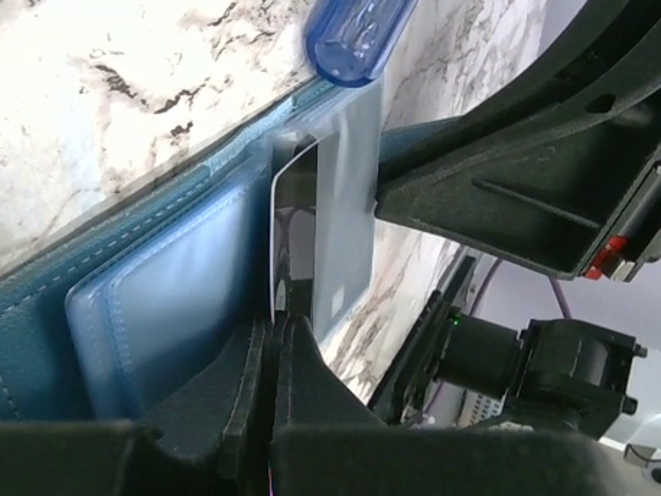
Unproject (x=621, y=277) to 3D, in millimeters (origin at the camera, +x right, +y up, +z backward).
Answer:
(106, -11, -211)

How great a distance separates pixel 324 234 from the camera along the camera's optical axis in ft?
0.576

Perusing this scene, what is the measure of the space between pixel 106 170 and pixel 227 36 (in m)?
0.043

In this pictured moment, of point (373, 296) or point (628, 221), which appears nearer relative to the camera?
point (628, 221)

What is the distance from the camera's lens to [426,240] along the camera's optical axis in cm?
36.9

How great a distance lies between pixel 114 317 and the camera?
0.325 feet

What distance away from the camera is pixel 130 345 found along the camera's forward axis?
0.345 ft

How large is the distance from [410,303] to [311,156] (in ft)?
0.798

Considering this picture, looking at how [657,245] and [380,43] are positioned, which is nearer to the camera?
[380,43]

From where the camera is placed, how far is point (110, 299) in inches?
3.82

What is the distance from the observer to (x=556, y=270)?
0.703ft

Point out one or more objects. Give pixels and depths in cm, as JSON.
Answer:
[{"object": "open card holder", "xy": [25, 338], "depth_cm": 8.9}, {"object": "credit card", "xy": [293, 192], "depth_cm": 14.9}]

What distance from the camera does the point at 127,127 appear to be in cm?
10.3

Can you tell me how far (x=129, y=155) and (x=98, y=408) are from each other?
0.048 meters

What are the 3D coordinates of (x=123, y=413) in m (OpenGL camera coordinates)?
(-0.041, -0.033, -0.109)

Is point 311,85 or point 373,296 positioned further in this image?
point 373,296

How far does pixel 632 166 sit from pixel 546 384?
267 millimetres

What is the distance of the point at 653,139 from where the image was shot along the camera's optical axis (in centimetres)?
19.1
